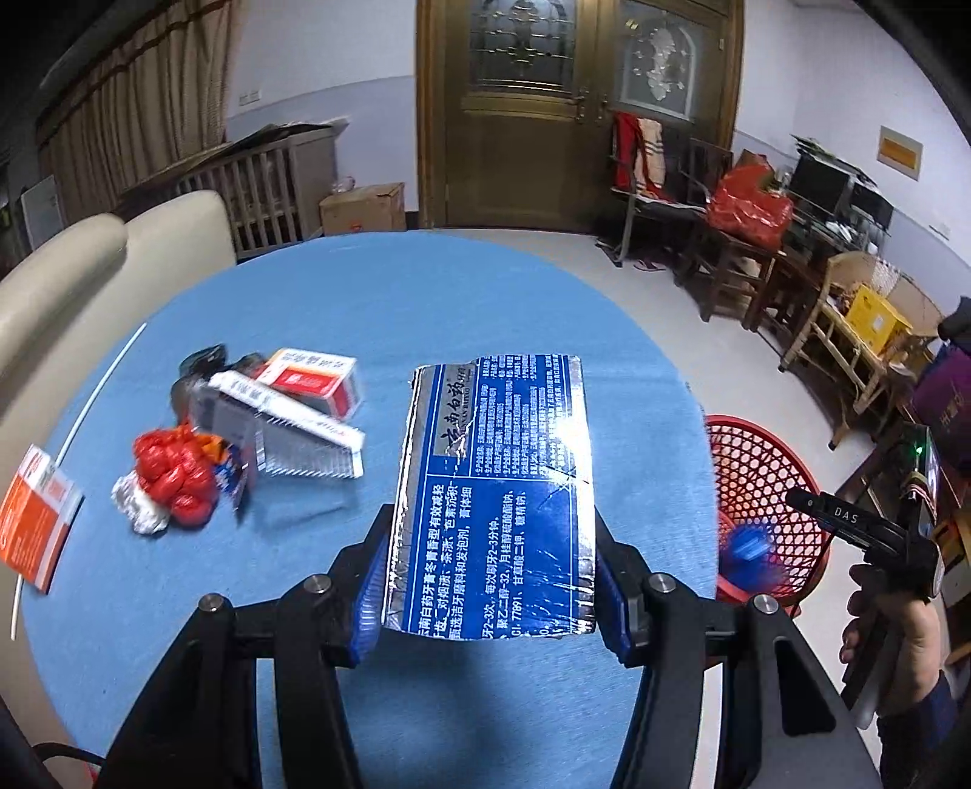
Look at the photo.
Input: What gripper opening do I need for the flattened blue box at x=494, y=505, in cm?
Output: 5.3 centimetres
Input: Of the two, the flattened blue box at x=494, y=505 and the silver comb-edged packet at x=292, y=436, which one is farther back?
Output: the silver comb-edged packet
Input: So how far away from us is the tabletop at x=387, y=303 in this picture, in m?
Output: 0.447 metres
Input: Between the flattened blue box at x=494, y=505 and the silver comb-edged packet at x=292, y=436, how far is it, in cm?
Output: 18.2 centimetres
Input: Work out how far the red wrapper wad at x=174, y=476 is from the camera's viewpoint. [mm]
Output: 208 millimetres
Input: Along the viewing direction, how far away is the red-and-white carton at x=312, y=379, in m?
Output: 0.278 metres
